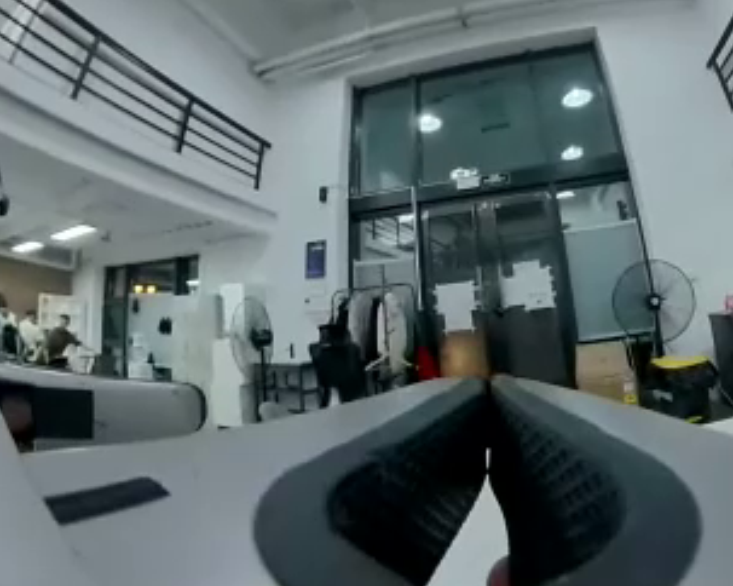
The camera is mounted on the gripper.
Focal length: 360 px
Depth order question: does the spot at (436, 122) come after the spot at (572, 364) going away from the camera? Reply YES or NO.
YES
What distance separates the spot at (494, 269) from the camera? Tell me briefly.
The spot at (494, 269) sits about 4.66m away.
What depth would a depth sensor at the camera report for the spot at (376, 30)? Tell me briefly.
Maybe 4.85m.
